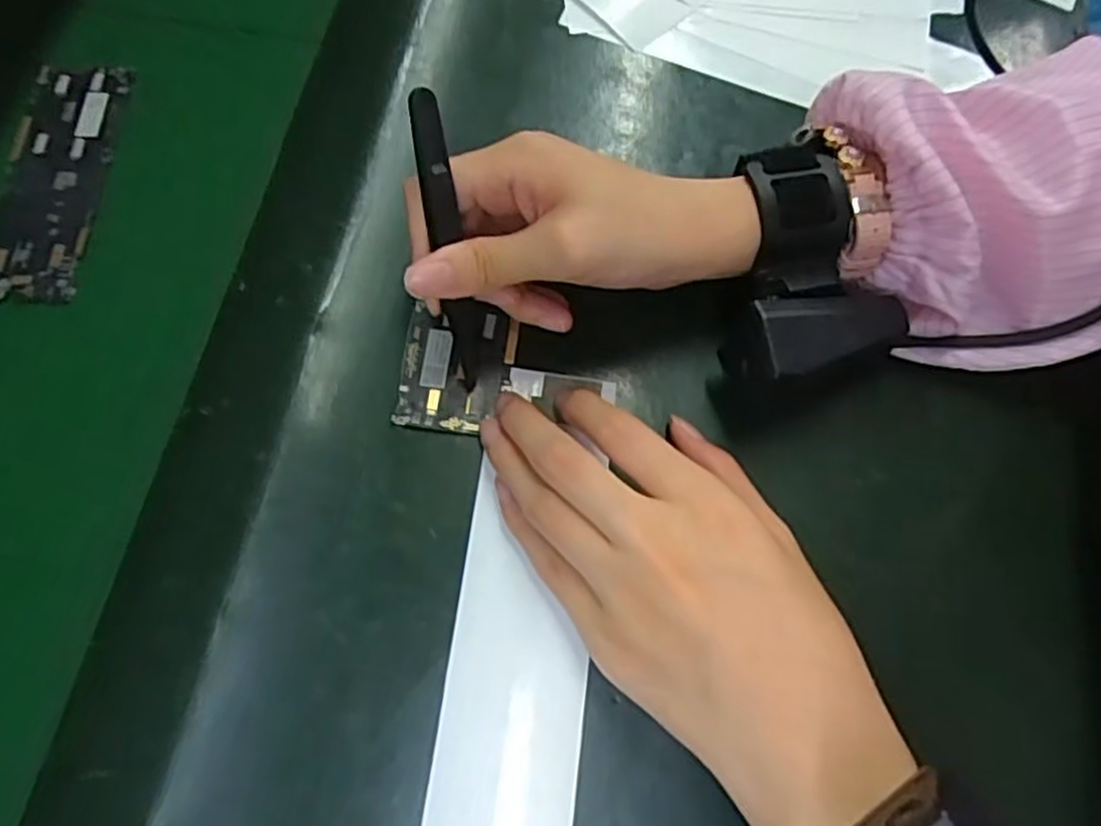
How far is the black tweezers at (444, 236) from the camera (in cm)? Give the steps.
Edges: (411, 90), (477, 379)
Physical span across the line of sight ≈ 10.9 cm
Span in the image = sqrt((477 - 411)^2 + (379 - 90)^2) = 296 px
Focal length ≈ 750 px
Distance from the camera = focal length * physical span / span in the image = 750 * 10.9 / 296 = 27.6 cm
